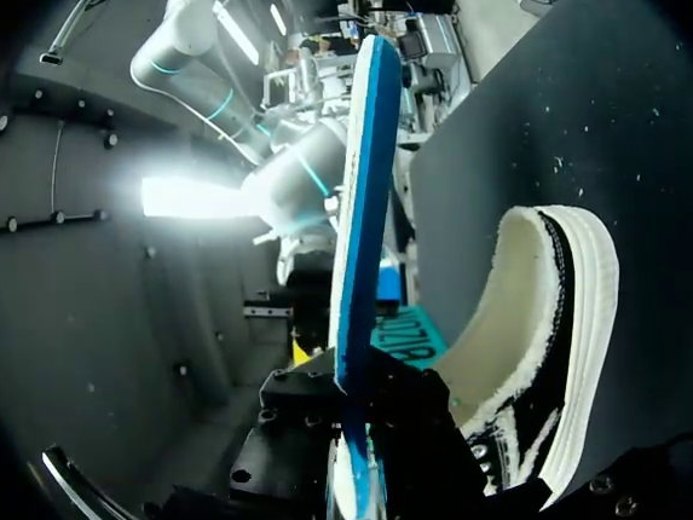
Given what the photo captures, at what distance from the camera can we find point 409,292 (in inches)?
54.21

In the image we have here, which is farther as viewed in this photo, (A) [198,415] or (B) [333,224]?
(A) [198,415]

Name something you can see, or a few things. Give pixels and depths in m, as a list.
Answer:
- shoe (540, 348): 0.083 m
- insole (365, 202): 0.066 m

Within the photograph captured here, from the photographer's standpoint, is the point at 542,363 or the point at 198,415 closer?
the point at 542,363

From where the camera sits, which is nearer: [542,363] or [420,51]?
[542,363]

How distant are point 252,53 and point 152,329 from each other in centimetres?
409.3

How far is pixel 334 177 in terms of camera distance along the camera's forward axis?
333 mm

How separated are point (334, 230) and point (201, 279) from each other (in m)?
3.342

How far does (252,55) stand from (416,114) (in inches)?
110.28

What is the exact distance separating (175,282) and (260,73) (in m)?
3.769

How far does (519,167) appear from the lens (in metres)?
0.165

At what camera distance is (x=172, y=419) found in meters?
2.021

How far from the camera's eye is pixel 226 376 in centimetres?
324.8

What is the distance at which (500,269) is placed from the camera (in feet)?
0.468

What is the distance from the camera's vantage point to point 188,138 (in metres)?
2.553

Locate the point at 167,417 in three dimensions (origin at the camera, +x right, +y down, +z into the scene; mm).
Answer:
(-2049, 1790, 1951)

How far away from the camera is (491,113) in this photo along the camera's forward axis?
0.610ft

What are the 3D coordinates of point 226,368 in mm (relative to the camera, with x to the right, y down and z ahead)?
(-1845, 1658, 3375)
